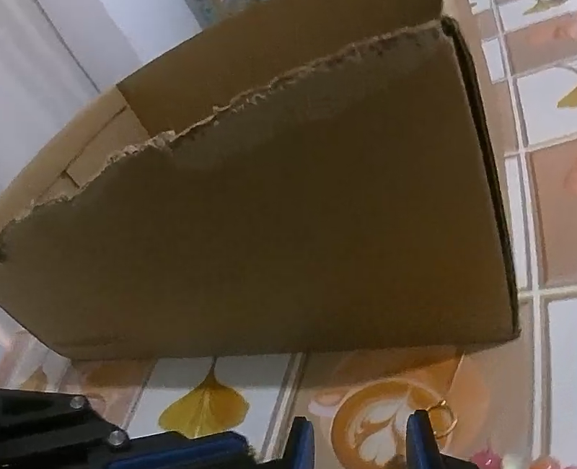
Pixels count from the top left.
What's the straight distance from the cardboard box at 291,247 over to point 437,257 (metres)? Approximately 0.044 m.
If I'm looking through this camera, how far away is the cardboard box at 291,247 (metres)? 0.137 m from the camera.
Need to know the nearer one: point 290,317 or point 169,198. It looks like point 169,198 is nearer.
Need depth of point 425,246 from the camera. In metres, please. Around 0.122 m.
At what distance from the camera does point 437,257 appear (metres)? Its depth is about 0.124 m.
